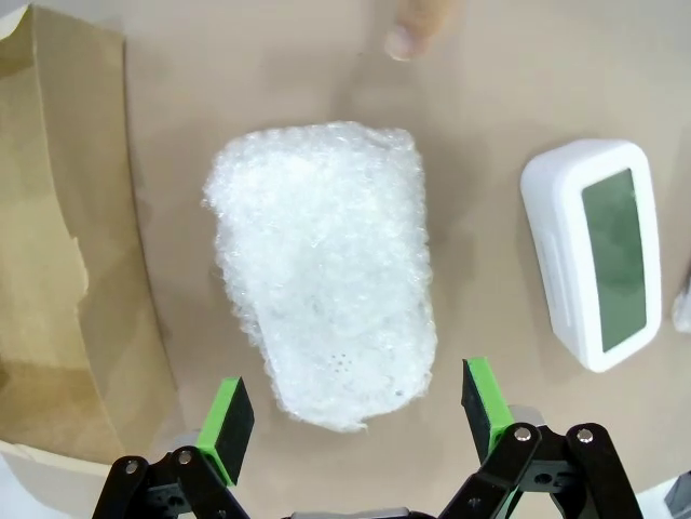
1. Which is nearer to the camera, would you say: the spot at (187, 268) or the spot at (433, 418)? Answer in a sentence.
Weighing the spot at (187, 268) against the spot at (433, 418) for camera distance, the nearer is the spot at (187, 268).
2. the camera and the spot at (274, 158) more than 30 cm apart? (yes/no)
No
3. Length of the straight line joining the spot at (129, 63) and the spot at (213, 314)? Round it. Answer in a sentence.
The distance separating the spot at (129, 63) and the spot at (213, 314) is roughly 16 cm.
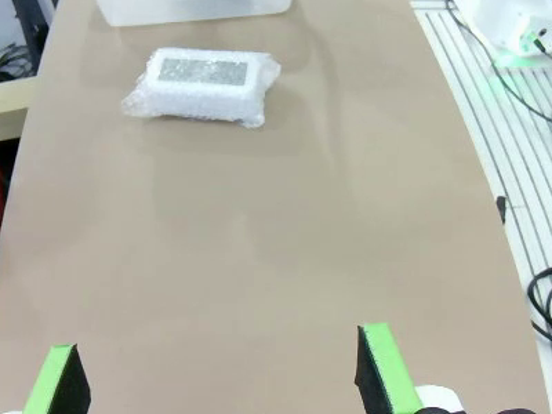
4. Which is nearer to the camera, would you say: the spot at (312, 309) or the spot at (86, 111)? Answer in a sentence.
Weighing the spot at (312, 309) against the spot at (86, 111) for camera distance, the nearer is the spot at (312, 309).
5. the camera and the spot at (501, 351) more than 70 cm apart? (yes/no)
No
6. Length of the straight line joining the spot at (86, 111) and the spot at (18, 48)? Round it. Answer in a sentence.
The distance separating the spot at (86, 111) and the spot at (18, 48) is roughly 176 cm.
